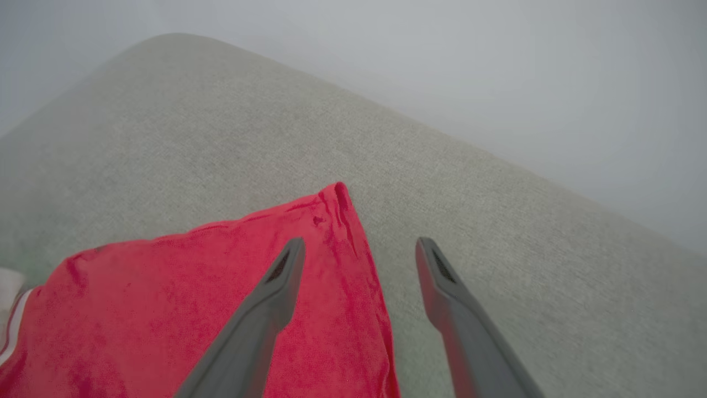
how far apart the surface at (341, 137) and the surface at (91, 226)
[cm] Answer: 25.6 cm.
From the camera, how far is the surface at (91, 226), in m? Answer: 0.251 m.
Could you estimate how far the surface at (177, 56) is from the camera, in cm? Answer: 39.3 cm.
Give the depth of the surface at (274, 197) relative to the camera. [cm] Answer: 25.3 cm.
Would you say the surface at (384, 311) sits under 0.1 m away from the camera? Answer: No.
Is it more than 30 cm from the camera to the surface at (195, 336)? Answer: No.
